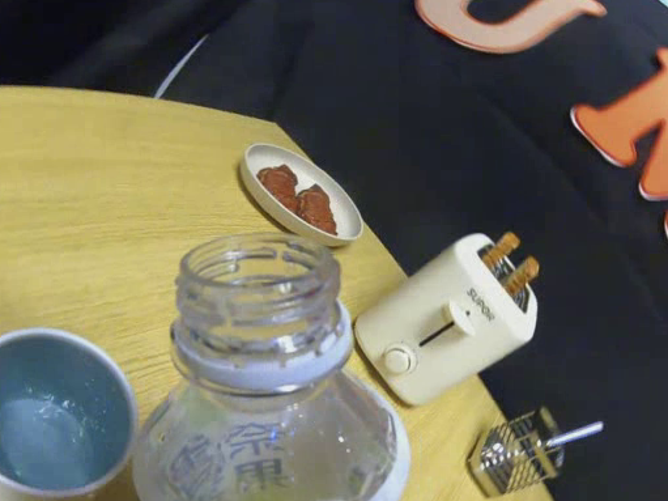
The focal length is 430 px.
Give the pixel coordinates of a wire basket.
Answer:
(517, 454)

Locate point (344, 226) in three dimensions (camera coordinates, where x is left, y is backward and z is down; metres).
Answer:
(-0.015, -0.598, -0.038)

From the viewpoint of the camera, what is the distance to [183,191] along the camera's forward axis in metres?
0.409

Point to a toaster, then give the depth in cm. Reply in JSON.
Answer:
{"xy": [446, 318], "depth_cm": 35.3}

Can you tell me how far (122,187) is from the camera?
1.139 ft

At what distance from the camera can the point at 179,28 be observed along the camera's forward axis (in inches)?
32.86

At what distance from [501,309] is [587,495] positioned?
1.547 ft

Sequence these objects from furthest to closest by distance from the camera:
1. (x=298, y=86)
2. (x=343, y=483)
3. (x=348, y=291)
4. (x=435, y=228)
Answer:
1. (x=298, y=86)
2. (x=435, y=228)
3. (x=348, y=291)
4. (x=343, y=483)

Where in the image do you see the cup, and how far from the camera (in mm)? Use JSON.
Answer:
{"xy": [41, 427], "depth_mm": 149}

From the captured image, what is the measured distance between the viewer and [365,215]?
29.04 inches

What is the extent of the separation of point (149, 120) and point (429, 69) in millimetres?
458

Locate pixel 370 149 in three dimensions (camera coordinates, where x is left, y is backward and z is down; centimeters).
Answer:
(-6.6, -73.7, -20.5)

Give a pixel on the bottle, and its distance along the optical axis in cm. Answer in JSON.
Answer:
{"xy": [271, 432], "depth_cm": 7.2}

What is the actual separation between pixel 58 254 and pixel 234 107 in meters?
0.779

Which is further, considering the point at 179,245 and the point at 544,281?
the point at 544,281

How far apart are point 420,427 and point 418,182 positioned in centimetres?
44.6

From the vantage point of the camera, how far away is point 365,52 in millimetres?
741

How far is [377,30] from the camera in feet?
2.379

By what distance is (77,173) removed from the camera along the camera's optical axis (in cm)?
32.2

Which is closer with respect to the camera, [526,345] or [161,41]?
[526,345]

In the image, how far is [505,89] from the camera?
1.957 feet
